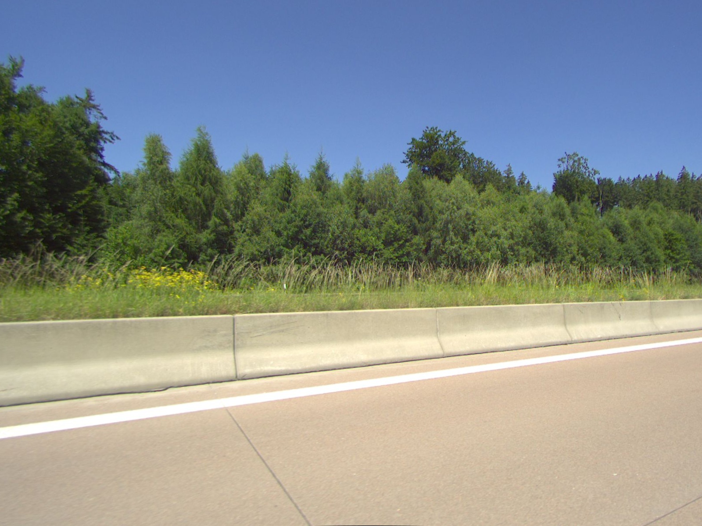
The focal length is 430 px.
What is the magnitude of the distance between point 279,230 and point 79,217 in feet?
51.2

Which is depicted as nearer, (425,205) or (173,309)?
(173,309)

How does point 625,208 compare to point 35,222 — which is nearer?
point 35,222

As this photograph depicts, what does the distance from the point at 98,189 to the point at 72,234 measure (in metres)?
8.57

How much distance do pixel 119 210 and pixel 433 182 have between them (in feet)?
122

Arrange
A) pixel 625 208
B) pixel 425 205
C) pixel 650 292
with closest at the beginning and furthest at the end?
pixel 650 292
pixel 425 205
pixel 625 208

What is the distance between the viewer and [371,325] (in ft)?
22.9

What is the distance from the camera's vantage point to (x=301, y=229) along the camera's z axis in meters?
38.9

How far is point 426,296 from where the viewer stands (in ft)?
25.9

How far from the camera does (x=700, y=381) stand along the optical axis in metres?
5.72

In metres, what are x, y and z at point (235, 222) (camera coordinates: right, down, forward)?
(-10.23, -3.44, 39.19)

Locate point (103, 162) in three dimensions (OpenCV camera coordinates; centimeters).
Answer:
(-2791, -1086, 5038)

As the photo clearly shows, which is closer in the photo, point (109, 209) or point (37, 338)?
point (37, 338)

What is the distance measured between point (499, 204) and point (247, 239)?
34.2 m

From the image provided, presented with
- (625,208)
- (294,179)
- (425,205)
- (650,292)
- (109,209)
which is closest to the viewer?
(650,292)

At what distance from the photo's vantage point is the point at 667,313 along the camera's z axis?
11.3 meters

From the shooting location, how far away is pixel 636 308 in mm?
10601

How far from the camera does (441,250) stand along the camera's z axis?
167ft

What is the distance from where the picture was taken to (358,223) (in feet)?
153

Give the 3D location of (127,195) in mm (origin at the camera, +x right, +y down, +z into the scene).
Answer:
(-21988, -6393, 43805)

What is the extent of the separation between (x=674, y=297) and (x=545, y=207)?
47614mm

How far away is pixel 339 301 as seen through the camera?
23.0ft

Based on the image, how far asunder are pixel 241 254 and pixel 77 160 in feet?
48.4
